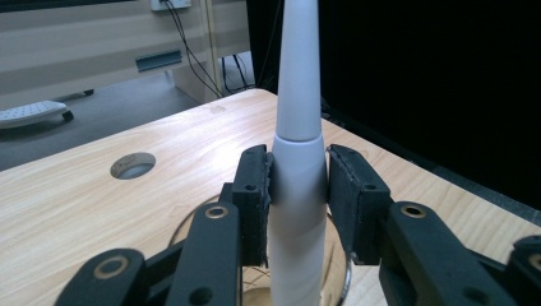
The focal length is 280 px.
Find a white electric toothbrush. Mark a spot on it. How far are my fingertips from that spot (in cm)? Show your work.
Where the fingertips would meet: at (294, 171), depth ≈ 11.4 cm
White electric toothbrush: at (297, 219), depth ≈ 10.3 cm
Forward = object depth - fingertip depth = 10.3 - 11.4 = -1.1 cm
Right of the fingertips ≈ 0.0 cm
Down from the fingertips ≈ 1.7 cm
Straight-line distance = √(forward² + right² + down²) = √((-1.1)² + 0.0² + 1.7²) = 2.0 cm
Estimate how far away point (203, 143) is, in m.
0.353
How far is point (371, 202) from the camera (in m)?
0.075
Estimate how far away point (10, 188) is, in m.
0.289
